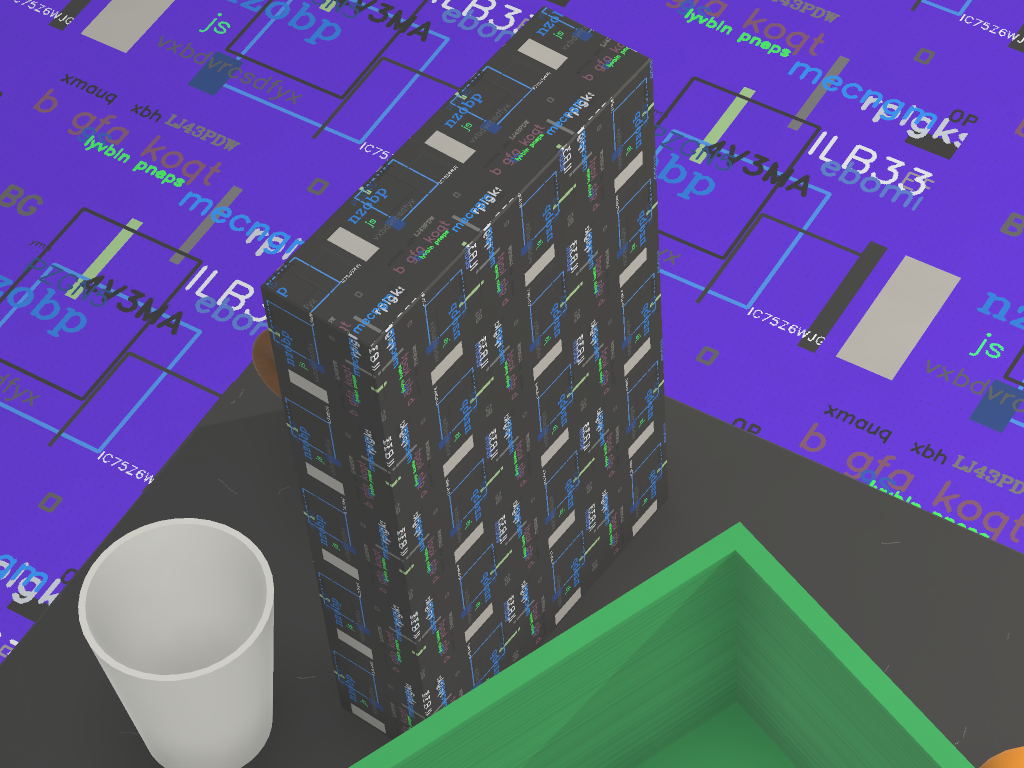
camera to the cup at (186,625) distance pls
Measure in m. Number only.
1.40
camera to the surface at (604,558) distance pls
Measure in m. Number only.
1.43
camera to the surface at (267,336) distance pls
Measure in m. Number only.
1.46
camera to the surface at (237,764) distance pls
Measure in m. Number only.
1.39
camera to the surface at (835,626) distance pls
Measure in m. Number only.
1.27
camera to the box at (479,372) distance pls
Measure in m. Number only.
1.24
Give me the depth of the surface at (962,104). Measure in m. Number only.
2.81
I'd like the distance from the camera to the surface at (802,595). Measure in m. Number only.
1.28
